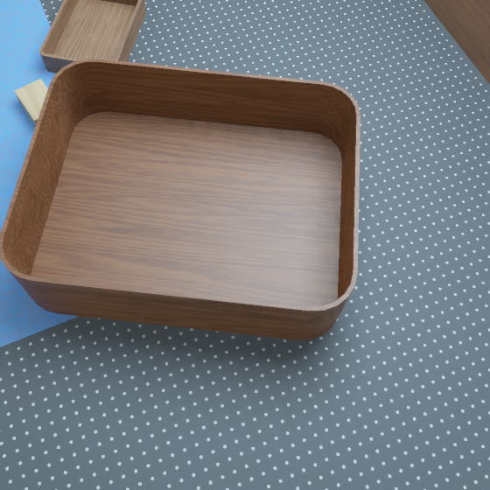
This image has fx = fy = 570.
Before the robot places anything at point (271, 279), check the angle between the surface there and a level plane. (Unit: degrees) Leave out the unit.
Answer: 0
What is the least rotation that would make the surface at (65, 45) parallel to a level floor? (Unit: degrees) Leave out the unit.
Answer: 0
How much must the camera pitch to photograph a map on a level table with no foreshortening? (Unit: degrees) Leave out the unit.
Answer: 26
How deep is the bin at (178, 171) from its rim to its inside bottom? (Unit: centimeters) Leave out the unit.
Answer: 7.3
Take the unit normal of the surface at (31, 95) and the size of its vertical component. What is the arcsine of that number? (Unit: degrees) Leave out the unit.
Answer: 90
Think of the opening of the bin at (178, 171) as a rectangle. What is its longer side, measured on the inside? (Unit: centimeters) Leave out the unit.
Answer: 28.0
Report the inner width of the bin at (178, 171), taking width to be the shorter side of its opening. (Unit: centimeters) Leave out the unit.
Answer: 22.2
